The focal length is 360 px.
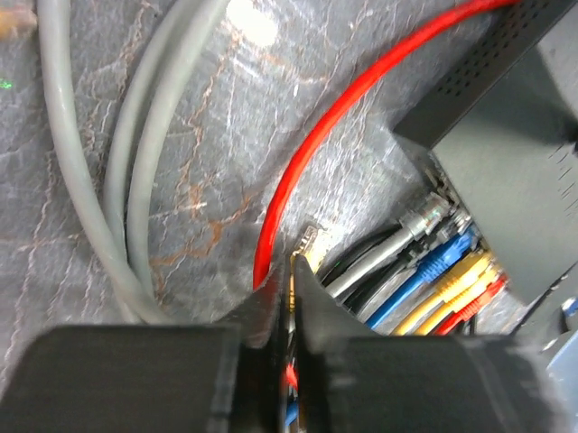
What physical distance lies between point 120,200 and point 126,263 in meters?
0.021

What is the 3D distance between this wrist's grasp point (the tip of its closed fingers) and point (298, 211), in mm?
22

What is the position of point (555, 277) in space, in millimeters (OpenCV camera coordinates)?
(164, 37, 219)

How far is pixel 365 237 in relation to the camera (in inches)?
6.93

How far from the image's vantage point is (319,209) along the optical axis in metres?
0.155

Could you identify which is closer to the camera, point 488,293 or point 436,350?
point 436,350

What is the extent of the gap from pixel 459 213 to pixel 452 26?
0.263ft

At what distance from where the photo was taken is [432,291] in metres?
0.219

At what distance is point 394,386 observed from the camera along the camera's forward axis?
1.20 inches

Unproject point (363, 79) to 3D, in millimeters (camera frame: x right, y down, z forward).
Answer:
(26, -51, 130)

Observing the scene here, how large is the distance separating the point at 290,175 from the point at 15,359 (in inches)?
4.73

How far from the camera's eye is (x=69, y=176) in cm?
9.6

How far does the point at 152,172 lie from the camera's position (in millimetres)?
109

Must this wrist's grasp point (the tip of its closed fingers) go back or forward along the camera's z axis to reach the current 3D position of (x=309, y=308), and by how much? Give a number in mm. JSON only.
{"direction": "back", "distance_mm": 60}

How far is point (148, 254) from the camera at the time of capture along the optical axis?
13.0cm

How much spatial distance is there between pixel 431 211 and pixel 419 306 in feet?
0.221

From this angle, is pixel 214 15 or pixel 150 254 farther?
pixel 150 254

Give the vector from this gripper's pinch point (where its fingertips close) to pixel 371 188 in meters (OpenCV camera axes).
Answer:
(0.037, -0.032, 0.014)

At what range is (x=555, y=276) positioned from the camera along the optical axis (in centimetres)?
21.9

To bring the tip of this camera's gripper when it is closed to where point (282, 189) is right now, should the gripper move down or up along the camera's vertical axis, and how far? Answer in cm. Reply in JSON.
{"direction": "up", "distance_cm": 2.9}

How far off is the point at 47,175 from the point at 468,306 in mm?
220

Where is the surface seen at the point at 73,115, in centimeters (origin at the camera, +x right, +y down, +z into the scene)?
(-5.8, -2.7, 9.2)

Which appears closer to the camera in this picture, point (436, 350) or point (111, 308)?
point (436, 350)

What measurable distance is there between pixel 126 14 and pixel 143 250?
0.072 metres

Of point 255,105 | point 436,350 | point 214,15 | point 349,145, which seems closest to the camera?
point 436,350

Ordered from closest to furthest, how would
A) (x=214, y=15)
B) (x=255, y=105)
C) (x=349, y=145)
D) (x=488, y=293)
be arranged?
(x=214, y=15), (x=255, y=105), (x=349, y=145), (x=488, y=293)

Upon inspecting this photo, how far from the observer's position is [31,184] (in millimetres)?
104
